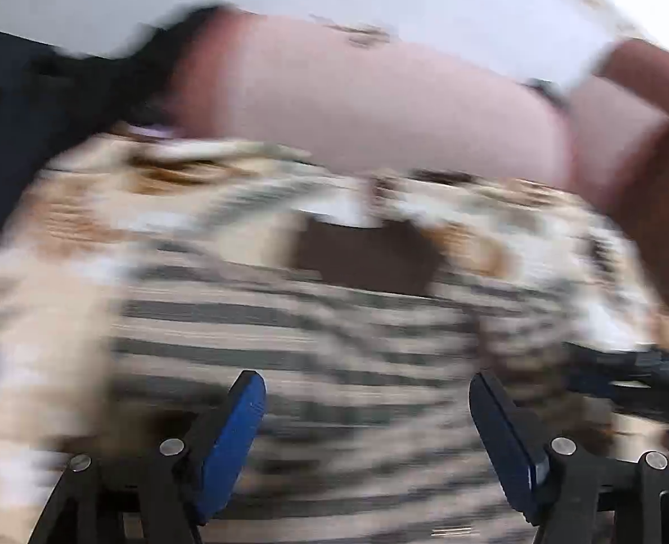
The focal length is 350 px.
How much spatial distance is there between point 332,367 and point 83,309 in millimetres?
214

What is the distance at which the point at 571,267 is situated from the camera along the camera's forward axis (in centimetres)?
46.4

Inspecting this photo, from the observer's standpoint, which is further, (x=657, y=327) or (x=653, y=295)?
(x=653, y=295)

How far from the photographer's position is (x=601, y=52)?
611mm

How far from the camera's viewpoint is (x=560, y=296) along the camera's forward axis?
0.392 meters

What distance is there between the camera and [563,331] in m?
0.341

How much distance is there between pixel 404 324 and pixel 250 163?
298 millimetres

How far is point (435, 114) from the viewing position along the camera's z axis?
50.0cm

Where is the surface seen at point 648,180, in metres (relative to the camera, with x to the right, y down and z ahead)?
(0.746, -0.236, 0.555)

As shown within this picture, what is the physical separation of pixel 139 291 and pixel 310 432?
18.6 centimetres

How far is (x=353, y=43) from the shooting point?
1.529ft

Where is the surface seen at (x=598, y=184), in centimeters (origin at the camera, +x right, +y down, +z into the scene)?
(58.6, -20.7, 59.3)

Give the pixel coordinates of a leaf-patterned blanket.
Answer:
(34, 301)

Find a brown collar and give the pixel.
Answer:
[365, 256]

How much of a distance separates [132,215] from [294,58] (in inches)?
12.53

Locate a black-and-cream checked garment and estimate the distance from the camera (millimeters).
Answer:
(348, 357), 249 millimeters

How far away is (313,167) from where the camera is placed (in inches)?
19.47

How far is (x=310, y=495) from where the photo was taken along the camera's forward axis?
17.8 cm

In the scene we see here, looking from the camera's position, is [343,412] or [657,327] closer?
[343,412]
